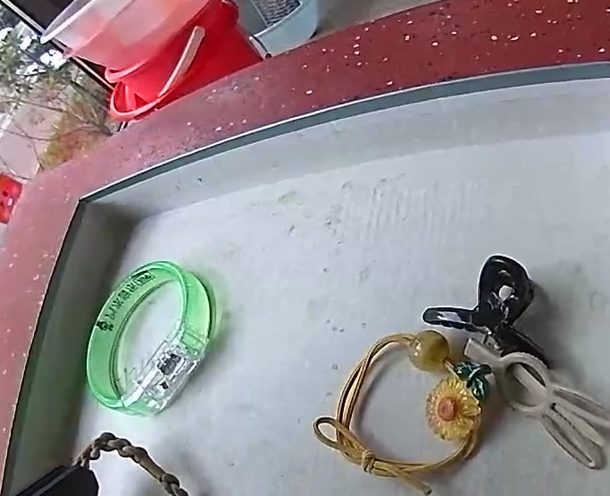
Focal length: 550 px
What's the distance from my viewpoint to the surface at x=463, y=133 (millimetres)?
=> 212 millimetres.
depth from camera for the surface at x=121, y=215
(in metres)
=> About 0.318 metres.
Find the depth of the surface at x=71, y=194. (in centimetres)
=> It's 41.4 centimetres away.
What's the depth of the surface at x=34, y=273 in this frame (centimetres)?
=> I'd say 38.9 centimetres.
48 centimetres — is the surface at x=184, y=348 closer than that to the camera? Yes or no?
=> yes
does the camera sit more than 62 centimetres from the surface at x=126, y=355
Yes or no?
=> no
